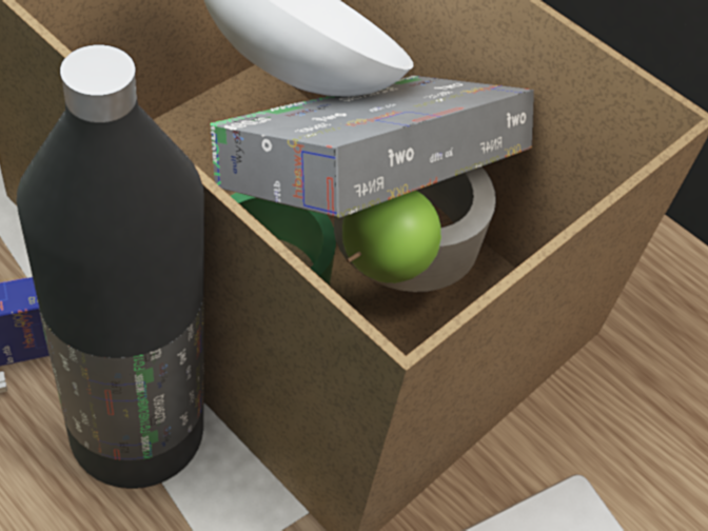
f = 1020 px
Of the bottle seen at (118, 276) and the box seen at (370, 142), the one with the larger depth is the box.
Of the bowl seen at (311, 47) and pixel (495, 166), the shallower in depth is the bowl seen at (311, 47).
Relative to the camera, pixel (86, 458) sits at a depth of 0.62 m.
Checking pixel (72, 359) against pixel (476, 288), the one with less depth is pixel (72, 359).
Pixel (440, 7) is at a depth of 0.70 m.
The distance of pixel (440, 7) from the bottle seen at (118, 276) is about 0.34 m.
